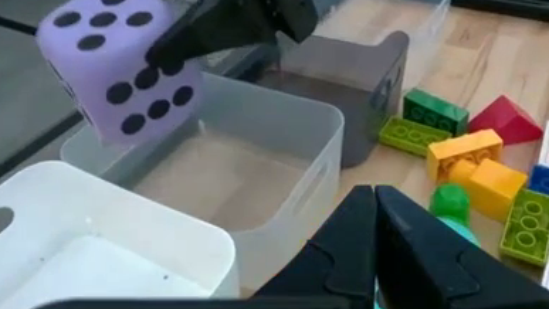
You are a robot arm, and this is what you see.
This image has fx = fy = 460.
Input: The die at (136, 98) is where the green brick at (527, 228) has to end up. Which way does it move, left or right?
Output: left
Input: Which direction, right or left, takes the gripper farther from the yellow brick at (477, 148)?
Output: left
Input: Which vertical image direction should the gripper follow to line up with the green brick at (527, 228)?
Output: down
Input: The green brick at (527, 228) doesn't move. Which direction in the frame, up or down, does the die have to travel to reach it?
Output: down
Input: Answer down or up: on screen, which way is the die from the yellow brick at (477, 148)?
Output: up
